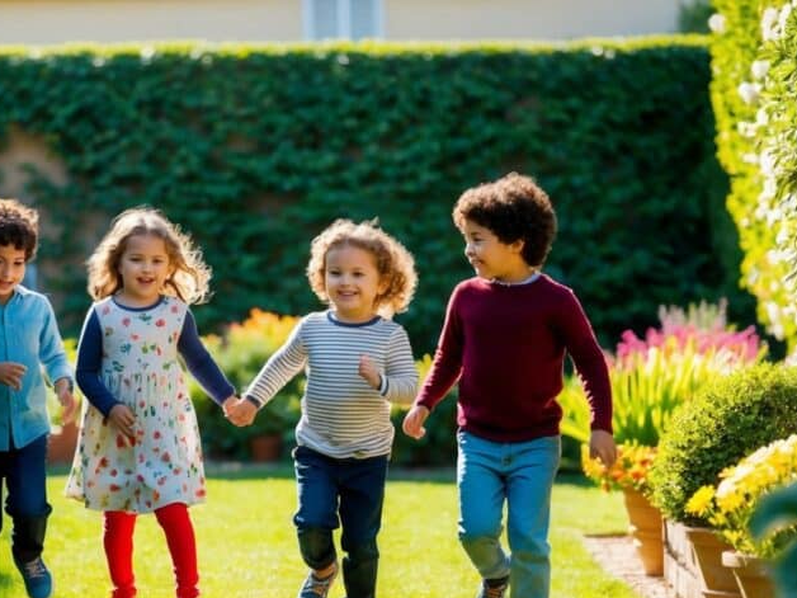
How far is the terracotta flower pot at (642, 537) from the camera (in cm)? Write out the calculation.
Endpoints: (638, 491), (658, 576)
Real size ≈ 38.0 cm
Size in the image = √((658 - 638)² + (576 - 491)²) = 87 px
Focal length ≈ 1600 px
Distance from the camera = focal length · real size / size in the image = 1600 · 38.0 / 87 = 698.9 cm
